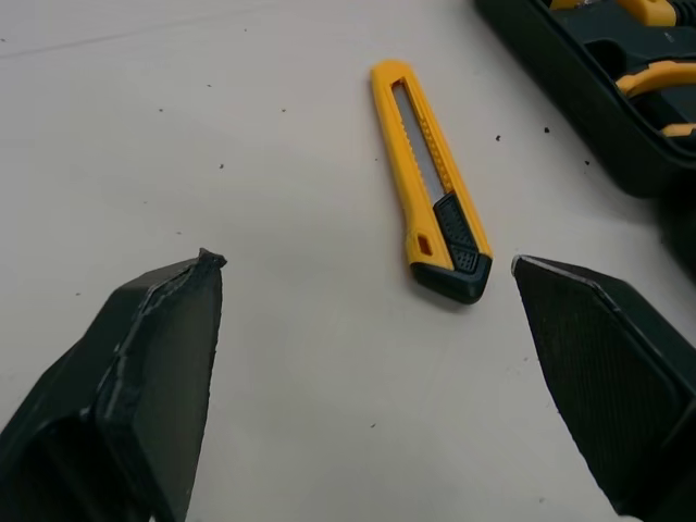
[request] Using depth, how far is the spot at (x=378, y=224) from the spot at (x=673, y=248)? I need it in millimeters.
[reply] Just about 131 mm.
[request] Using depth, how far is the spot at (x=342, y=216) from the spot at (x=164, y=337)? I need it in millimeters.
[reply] Just about 131 mm.
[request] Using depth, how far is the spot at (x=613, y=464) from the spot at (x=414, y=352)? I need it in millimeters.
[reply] Just about 92 mm.
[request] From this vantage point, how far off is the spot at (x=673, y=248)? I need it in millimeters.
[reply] 186 mm.
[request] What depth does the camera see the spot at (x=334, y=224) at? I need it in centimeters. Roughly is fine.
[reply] Roughly 19 cm.
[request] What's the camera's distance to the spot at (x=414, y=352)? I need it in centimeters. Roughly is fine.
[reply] It's about 16 cm away.
